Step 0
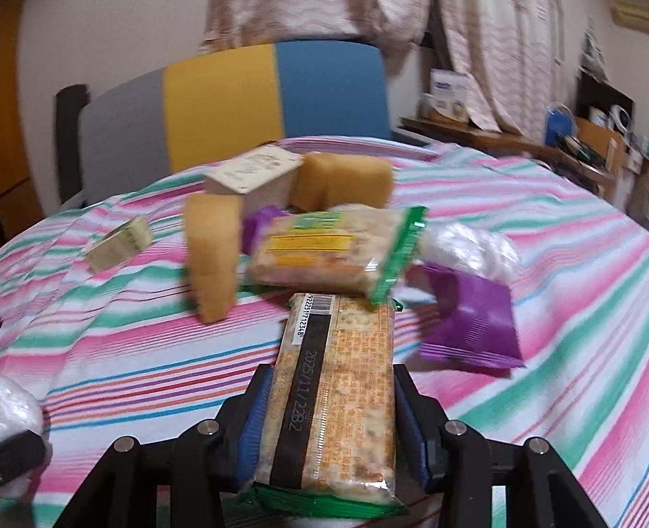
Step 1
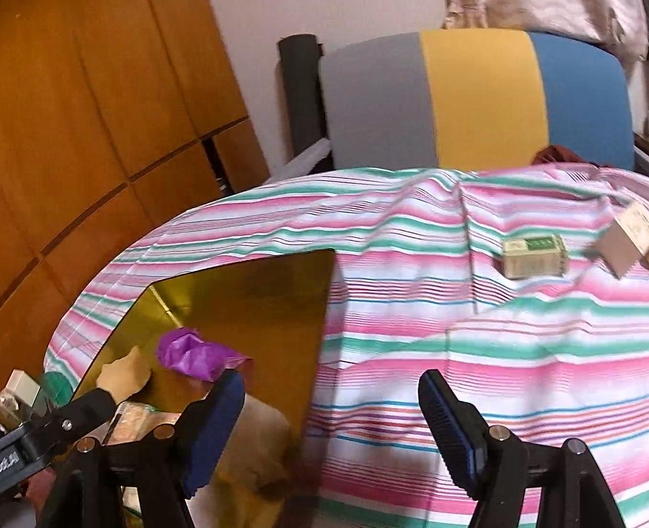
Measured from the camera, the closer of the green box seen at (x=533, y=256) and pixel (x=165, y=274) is the green box seen at (x=533, y=256).
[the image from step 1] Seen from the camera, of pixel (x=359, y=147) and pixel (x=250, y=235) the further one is pixel (x=359, y=147).
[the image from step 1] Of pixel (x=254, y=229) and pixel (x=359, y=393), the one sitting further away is pixel (x=254, y=229).
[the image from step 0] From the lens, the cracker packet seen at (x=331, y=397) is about 97 mm away.
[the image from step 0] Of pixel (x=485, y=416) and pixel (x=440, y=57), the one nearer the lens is pixel (x=485, y=416).
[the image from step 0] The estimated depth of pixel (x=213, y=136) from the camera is 826 mm.
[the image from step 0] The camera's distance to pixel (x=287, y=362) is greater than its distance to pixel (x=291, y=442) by 28 mm.
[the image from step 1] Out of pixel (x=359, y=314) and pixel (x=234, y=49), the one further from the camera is pixel (x=234, y=49).
